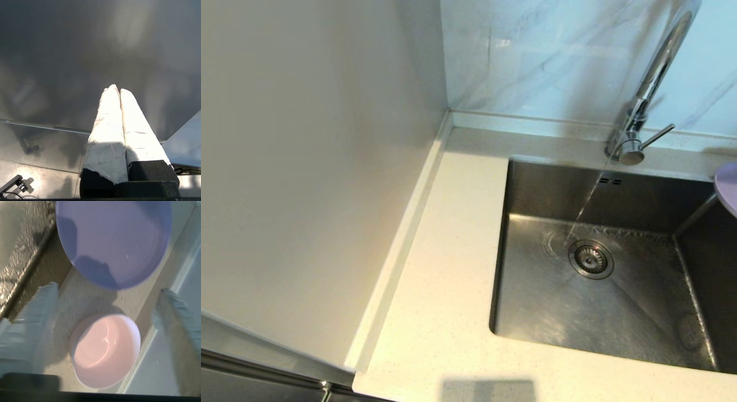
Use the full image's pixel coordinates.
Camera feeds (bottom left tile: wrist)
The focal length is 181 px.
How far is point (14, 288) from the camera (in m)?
0.44
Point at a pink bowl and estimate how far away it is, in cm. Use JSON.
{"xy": [105, 350], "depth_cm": 32.8}
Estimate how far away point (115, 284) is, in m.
0.28
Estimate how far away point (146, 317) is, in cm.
33.8
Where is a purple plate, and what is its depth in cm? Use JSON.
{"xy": [115, 240], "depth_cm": 28.5}
